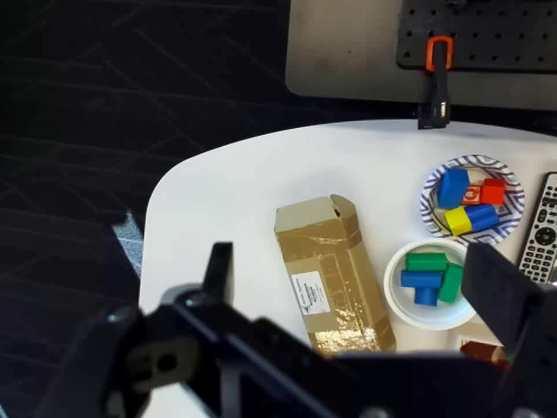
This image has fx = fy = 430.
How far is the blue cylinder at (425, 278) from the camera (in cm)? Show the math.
True size ~ 6.4 cm
Opposite edges: (400, 278), (440, 279)
Size in the image = sqrt((440 - 400)**2 + (279 - 278)**2) = 40 px
Depth = focal length * true size / size in the image = 430 * 6.4 / 40 = 68.8 cm
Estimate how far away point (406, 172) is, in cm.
71.6
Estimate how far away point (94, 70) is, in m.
1.617
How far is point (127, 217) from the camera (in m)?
1.713
